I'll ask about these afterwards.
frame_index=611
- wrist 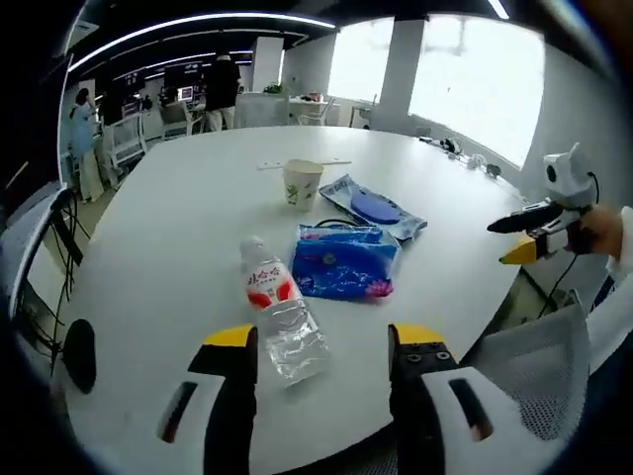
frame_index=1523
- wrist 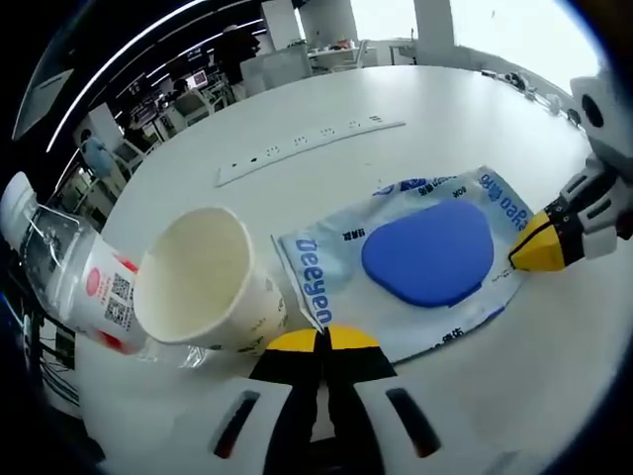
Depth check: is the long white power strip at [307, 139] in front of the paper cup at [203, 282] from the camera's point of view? No.
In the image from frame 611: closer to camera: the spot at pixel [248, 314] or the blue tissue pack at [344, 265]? The spot at pixel [248, 314].
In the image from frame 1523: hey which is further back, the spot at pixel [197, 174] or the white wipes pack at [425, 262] The spot at pixel [197, 174].
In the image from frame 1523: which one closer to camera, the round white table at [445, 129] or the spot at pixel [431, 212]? The spot at pixel [431, 212].
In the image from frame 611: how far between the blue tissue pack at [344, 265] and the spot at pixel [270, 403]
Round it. 19 centimeters.
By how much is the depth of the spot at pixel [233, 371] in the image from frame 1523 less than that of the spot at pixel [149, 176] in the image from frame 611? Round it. 34 centimeters.
